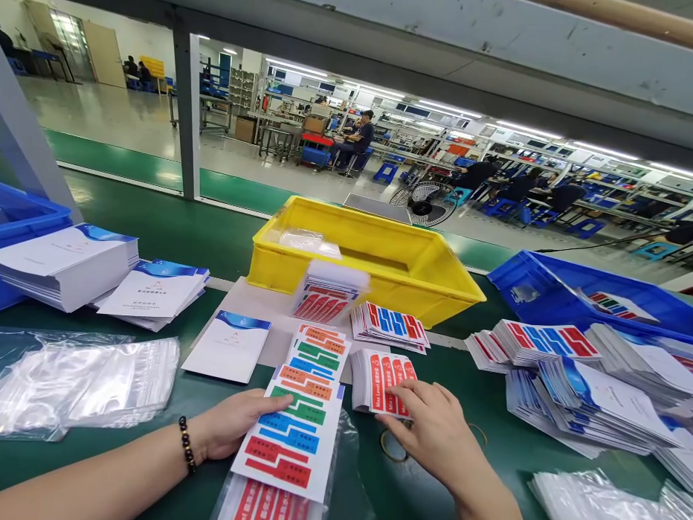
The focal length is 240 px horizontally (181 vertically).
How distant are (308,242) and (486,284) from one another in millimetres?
711

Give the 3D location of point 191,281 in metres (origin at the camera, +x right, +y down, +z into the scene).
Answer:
(-0.268, 0.050, 0.363)

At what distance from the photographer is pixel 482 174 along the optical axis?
504.3 cm

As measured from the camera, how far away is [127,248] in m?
0.322

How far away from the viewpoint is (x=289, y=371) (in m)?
0.307

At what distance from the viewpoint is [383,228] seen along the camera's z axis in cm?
73.8

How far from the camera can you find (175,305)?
0.317 metres

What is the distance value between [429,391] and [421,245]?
1.808 feet

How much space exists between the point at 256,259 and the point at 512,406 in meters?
0.600

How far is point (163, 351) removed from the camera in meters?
0.306

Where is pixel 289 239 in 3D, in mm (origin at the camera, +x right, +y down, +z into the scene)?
(-172, -80, 686)

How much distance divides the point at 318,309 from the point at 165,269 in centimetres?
29.5

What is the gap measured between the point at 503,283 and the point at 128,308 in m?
1.060

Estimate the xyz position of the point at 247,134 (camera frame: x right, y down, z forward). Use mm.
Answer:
(-2000, -3371, 4463)

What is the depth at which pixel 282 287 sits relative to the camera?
20.48 inches

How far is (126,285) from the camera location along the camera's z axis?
0.309 m

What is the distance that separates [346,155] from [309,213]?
496.0cm

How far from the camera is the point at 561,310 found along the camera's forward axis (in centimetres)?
74.6
